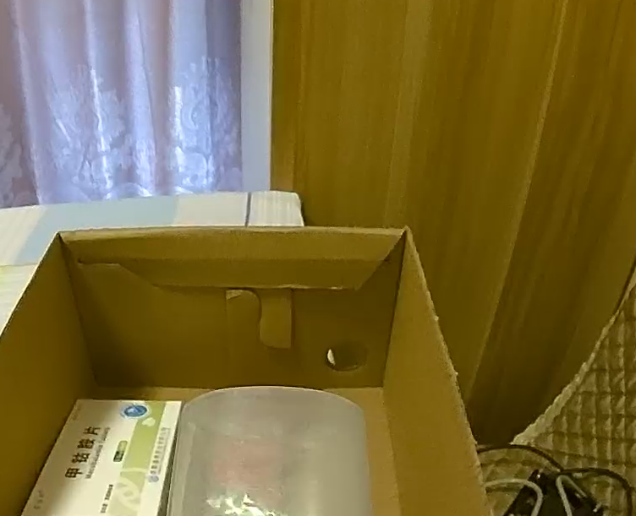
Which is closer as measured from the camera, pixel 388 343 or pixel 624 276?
pixel 388 343

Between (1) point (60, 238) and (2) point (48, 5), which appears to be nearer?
(1) point (60, 238)

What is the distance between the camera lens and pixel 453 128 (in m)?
0.667

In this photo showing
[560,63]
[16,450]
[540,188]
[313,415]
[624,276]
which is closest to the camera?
[313,415]

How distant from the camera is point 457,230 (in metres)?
0.742

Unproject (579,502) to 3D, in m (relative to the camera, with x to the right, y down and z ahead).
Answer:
(0.332, 0.288, 0.697)

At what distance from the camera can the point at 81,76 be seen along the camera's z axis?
1.375m

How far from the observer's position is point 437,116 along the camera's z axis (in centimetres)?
65.7

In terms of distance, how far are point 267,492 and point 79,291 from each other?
28.9 centimetres

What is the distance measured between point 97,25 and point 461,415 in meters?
1.341

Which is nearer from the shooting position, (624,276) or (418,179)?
(418,179)

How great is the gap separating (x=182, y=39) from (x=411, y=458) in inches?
48.91

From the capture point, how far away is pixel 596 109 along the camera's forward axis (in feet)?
2.213

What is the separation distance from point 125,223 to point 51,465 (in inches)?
13.60

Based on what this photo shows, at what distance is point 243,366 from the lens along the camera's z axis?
413 millimetres

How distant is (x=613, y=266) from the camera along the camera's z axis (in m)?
0.804

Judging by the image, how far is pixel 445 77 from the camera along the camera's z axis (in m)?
0.634

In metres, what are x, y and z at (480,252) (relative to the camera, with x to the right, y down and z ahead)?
(0.199, -0.012, 0.764)

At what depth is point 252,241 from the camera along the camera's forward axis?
363 millimetres

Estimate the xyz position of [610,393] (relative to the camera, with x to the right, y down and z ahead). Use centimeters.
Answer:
(36.3, 15.2, 71.0)

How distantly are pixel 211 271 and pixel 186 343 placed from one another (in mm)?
60

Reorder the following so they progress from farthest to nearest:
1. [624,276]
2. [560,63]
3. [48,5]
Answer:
[48,5], [624,276], [560,63]

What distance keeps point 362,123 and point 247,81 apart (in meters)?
0.644
